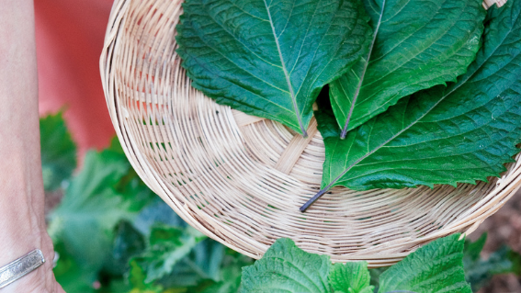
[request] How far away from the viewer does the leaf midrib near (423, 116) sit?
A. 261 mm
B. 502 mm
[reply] B. 502 mm
